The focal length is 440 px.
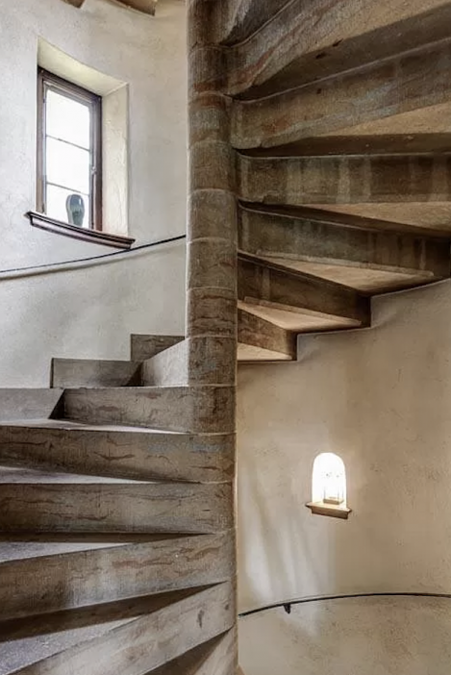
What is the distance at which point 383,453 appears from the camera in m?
2.58

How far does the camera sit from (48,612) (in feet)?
3.77

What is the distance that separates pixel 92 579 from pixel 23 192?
7.11ft

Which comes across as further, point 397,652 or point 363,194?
point 397,652

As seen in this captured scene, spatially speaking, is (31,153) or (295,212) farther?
(31,153)

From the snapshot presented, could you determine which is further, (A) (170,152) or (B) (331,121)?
(A) (170,152)

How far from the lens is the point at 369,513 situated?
2.62 meters

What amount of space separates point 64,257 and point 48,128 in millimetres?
916

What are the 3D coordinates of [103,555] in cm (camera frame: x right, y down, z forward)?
(-36, 64, 123)

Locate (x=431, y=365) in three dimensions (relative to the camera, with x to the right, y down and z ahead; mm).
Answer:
(1103, 162, 2354)

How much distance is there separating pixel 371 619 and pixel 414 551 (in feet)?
2.06

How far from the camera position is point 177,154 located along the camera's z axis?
3266 mm

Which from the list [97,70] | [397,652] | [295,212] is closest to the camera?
[295,212]

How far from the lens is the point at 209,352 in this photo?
1.71 metres

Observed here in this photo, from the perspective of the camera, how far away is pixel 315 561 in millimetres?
2876

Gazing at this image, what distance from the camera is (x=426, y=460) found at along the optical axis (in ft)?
7.67

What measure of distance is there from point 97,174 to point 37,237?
0.83m

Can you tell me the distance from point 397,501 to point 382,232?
1505 mm

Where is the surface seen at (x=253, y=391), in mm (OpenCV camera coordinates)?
(208, 416, 3249)

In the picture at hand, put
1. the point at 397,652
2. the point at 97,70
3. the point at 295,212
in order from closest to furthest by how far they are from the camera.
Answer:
the point at 295,212 → the point at 397,652 → the point at 97,70

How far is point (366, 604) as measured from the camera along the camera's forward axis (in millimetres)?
2598

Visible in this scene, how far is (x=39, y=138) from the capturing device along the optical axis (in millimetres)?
2949

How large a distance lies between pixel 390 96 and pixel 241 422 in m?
2.28
